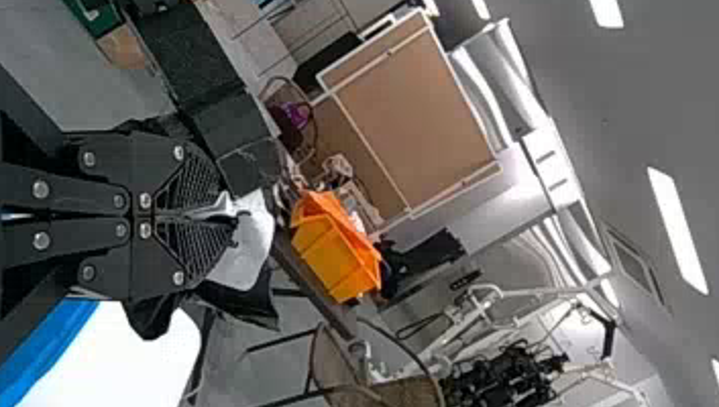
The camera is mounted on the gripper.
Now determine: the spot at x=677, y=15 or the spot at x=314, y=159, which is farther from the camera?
The spot at x=314, y=159.
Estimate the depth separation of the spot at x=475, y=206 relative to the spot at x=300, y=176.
3.80 meters.
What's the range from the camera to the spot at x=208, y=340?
2.01 meters.
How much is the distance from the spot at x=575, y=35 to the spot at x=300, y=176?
2.87 meters.
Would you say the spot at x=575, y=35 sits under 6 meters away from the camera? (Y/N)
Y.
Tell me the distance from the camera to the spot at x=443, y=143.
3.66 meters.
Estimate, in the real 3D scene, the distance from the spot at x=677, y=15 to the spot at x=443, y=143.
1.74 meters.
